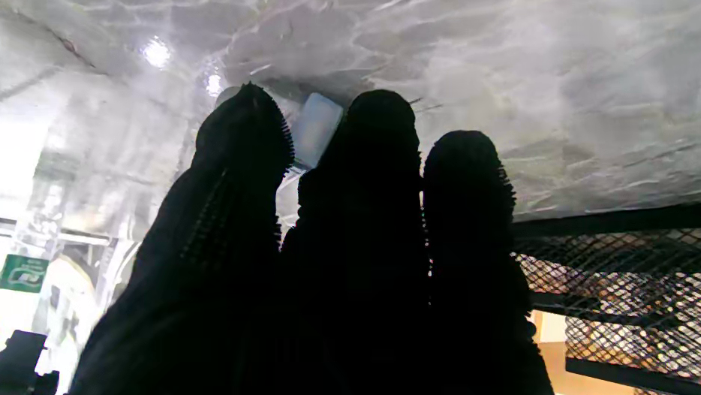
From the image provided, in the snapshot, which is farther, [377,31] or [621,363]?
[621,363]

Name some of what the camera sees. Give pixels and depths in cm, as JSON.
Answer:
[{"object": "small pale eraser-like block", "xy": [315, 130], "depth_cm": 12.3}]

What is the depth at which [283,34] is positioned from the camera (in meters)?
0.088

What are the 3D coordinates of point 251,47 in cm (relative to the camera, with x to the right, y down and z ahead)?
(-2.4, -3.5, 9.4)

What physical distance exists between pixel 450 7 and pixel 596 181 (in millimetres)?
108

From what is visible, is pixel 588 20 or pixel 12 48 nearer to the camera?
pixel 588 20

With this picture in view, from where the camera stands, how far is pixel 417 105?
4.65 inches

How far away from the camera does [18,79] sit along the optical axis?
124 mm

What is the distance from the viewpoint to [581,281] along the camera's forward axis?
219 millimetres

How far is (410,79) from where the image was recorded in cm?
10.1

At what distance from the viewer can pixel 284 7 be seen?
79 millimetres

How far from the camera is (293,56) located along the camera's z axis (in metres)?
0.096

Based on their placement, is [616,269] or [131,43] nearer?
[131,43]

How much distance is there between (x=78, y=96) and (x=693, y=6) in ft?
0.533

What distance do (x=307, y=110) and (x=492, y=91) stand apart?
0.170 feet

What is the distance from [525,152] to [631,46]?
0.057m

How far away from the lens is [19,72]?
0.119 meters

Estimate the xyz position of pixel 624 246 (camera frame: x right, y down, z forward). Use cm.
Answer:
(12.3, 2.2, 19.8)
